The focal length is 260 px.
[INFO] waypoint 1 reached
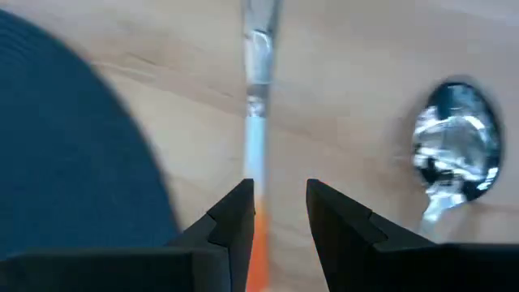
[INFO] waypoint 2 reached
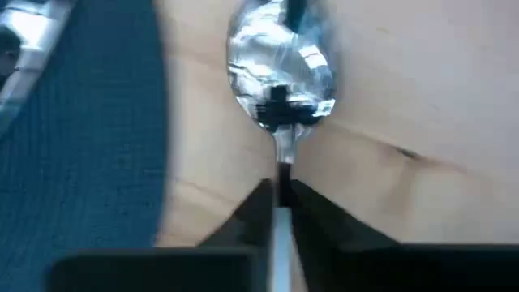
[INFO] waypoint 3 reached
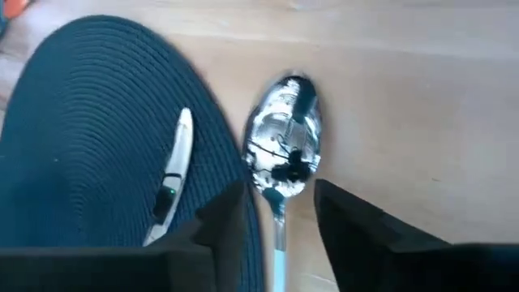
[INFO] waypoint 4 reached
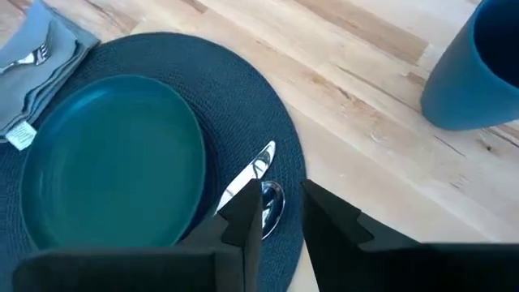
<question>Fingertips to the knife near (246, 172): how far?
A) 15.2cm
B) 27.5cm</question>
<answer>A) 15.2cm</answer>
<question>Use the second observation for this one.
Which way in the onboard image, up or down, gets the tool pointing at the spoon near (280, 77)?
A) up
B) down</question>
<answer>A) up</answer>
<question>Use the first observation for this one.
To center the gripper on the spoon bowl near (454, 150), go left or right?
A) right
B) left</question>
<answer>A) right</answer>
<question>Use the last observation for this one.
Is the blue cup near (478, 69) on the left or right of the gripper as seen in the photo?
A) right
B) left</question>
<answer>A) right</answer>
